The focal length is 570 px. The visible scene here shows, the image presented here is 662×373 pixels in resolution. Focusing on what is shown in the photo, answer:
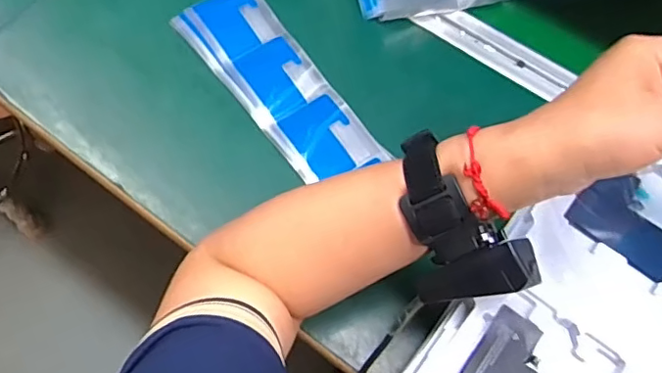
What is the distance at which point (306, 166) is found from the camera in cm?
48.5

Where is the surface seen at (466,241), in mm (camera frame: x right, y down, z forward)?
(80, 33, 340)

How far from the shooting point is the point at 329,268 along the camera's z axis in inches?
13.85

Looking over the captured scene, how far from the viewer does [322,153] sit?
490mm

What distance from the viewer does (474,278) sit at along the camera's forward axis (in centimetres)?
34.1

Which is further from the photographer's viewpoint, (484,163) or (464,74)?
(464,74)

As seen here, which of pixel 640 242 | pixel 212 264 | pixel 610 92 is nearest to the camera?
pixel 610 92

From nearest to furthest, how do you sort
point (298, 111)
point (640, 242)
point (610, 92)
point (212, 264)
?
point (610, 92) → point (212, 264) → point (640, 242) → point (298, 111)

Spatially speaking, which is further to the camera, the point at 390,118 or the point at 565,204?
the point at 390,118

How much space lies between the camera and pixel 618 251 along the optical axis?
40.0 cm

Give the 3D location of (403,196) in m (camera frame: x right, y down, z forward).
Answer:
(0.042, 0.006, 0.333)

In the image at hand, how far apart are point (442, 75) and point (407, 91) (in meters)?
0.034

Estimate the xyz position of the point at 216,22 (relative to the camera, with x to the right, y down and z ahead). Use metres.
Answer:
(-0.108, -0.154, 0.536)

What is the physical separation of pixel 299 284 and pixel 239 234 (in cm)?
5.1

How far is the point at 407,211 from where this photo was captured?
33.0cm

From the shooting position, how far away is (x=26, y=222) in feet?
3.760

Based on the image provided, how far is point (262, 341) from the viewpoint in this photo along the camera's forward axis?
313 mm

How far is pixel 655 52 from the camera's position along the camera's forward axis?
29.8 cm

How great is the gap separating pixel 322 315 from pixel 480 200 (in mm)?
173

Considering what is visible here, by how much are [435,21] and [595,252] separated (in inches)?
10.95

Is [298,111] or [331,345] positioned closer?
[331,345]

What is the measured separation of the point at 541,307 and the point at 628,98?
0.505 feet

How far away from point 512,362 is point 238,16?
1.257 ft
